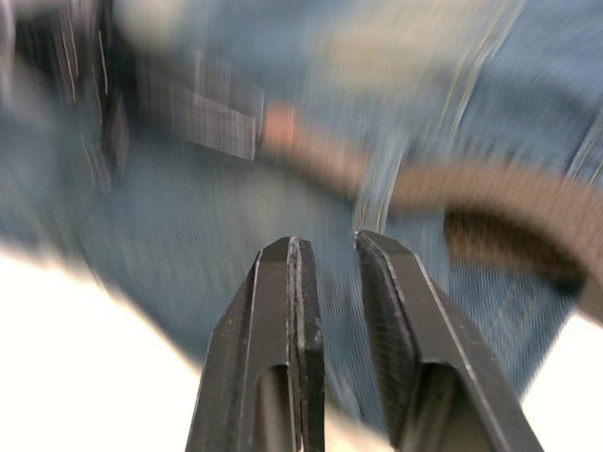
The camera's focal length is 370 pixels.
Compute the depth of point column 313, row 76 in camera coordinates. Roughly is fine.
19 centimetres

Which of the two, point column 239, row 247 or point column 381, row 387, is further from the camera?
point column 239, row 247

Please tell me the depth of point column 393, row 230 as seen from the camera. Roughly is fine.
14 centimetres

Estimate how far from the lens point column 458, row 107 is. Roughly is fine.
17 centimetres

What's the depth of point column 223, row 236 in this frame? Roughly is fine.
17 centimetres

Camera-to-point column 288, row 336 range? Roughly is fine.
6 centimetres

